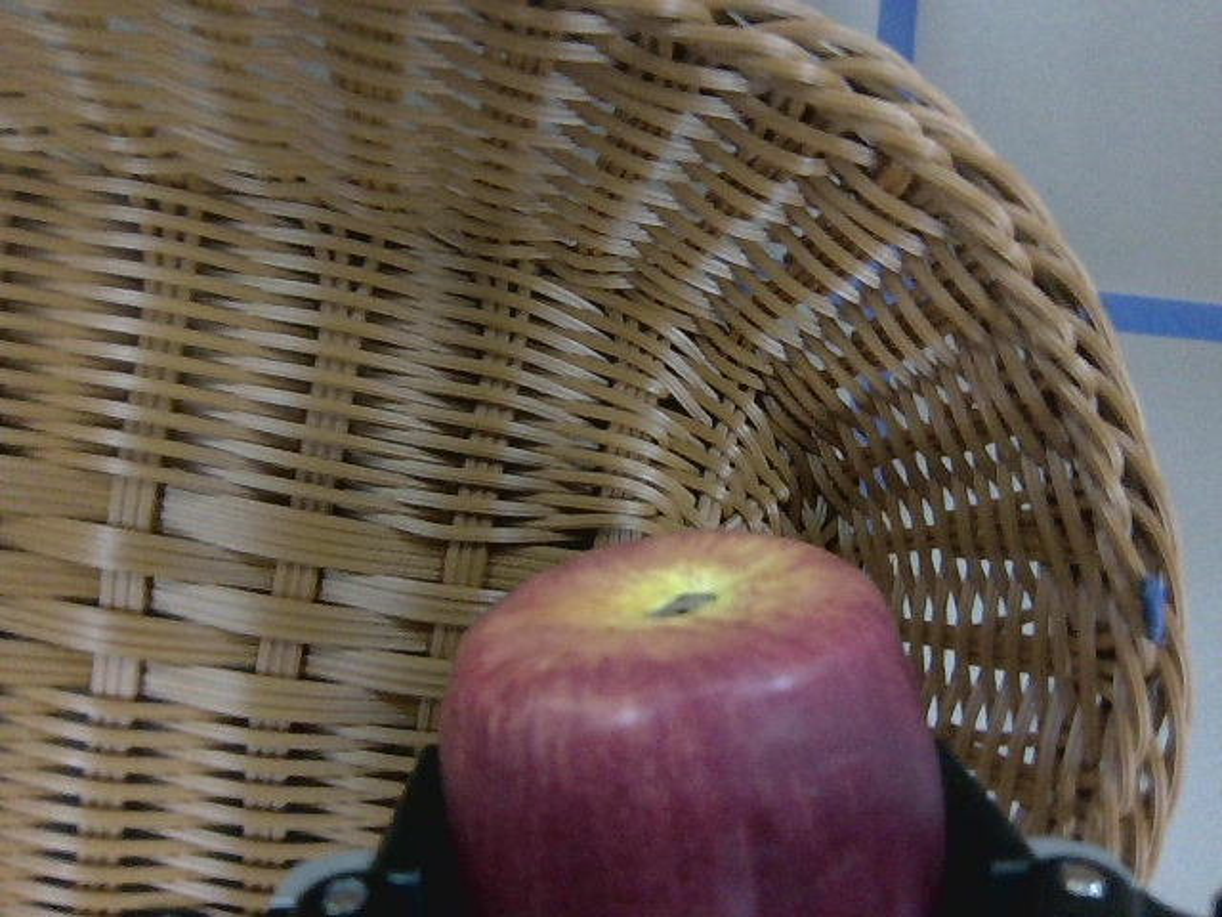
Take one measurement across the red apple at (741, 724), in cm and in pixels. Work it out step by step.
True size: about 7.3 cm
Endpoints: (442, 724), (925, 724)
Size in the image = 925 - 442 = 483 px
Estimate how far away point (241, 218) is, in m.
0.18
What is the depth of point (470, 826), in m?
0.13
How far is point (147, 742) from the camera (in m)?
0.18
